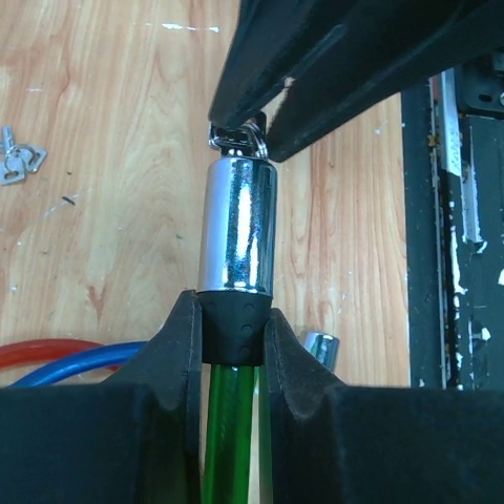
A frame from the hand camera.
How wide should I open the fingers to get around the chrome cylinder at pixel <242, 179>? I'd estimate 2.0 centimeters.
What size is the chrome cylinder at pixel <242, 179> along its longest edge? Approximately 3.7 centimeters.
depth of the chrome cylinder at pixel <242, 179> 12.7 centimeters, roughly.
